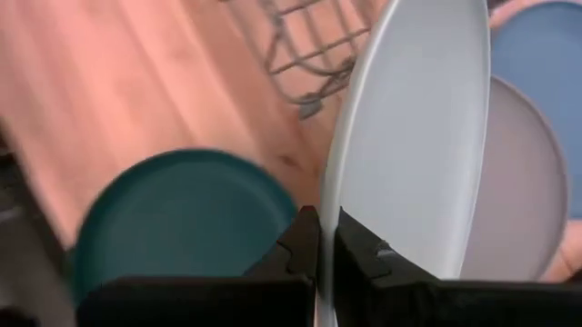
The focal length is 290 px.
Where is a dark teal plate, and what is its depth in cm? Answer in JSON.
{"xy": [193, 213], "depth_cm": 28.4}
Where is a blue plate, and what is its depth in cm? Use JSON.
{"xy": [536, 48], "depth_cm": 36.7}
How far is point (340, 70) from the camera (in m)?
0.324
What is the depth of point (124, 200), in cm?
26.8
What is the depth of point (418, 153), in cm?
15.3
